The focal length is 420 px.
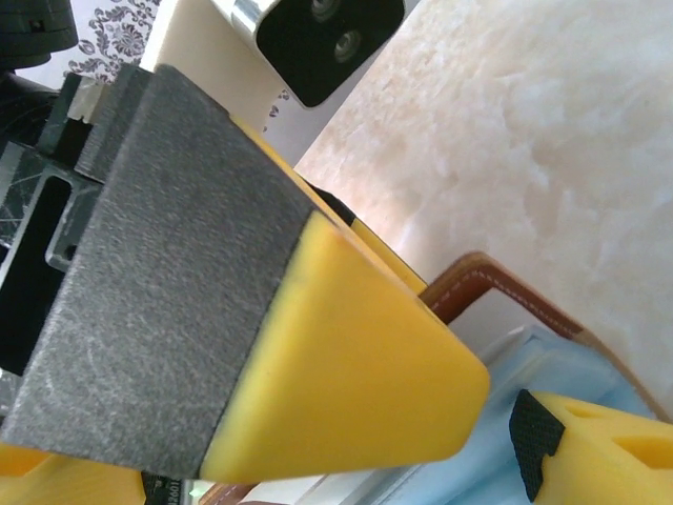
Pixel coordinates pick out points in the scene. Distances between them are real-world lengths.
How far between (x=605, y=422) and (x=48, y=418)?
8.9 cm

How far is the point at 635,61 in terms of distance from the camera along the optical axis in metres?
0.167

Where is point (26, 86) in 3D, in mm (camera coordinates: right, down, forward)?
(-99, -54, 130)

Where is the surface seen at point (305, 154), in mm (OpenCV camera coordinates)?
(-34, -111, 449)

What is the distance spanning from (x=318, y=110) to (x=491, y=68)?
0.281 m

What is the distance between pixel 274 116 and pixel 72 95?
1.385 ft

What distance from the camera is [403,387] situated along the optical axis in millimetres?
57

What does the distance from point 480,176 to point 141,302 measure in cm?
19.0

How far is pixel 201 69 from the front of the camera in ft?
0.356

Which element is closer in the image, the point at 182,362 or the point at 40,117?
the point at 182,362

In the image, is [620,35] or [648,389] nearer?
[648,389]

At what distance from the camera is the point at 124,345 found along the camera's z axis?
0.175 feet

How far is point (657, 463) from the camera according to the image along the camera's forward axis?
70mm

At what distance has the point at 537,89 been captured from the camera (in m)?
0.205

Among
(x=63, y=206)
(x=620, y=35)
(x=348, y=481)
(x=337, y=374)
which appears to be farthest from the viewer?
(x=620, y=35)

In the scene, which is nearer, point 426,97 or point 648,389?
point 648,389

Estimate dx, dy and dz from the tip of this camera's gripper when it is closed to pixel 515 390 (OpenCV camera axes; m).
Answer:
(0.040, -0.005, 0.001)

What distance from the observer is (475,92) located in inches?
9.72

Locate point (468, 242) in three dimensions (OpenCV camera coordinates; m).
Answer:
(0.062, -0.007, 0.194)

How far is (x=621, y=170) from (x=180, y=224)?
15.9cm

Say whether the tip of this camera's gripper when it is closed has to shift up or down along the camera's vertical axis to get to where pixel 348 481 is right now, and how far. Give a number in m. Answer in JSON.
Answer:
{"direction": "down", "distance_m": 0.023}

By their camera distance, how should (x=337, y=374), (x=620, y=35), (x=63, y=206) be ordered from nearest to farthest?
(x=337, y=374)
(x=63, y=206)
(x=620, y=35)

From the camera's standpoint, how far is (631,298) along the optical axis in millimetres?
127

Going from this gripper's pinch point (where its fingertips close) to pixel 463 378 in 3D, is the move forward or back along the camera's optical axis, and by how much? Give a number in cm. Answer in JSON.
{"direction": "back", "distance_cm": 3.1}

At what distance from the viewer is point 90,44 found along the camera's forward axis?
1.362 feet

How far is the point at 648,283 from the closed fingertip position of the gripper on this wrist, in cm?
10.4

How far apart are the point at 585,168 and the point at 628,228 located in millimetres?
35
